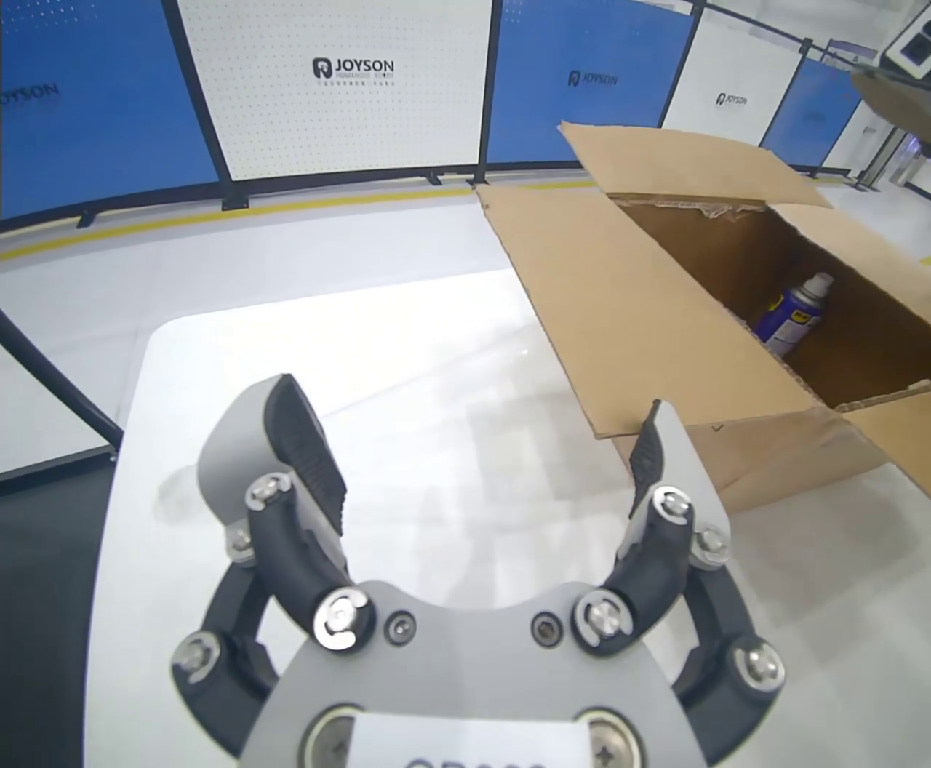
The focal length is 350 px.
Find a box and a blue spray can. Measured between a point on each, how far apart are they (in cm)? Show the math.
Box: at (654, 320), depth ≈ 18.9 cm
Blue spray can: at (793, 311), depth ≈ 33.0 cm
Offset in the image plane ≈ 22.3 cm
Depth offset = 33.0 - 18.9 = 14.1 cm
Distance = √(offset in the image plane² + depth offset²) = √(22.3² + 14.1²) = 26.4 cm
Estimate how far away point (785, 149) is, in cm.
308.1
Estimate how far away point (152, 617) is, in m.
0.204
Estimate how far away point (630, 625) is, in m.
0.057
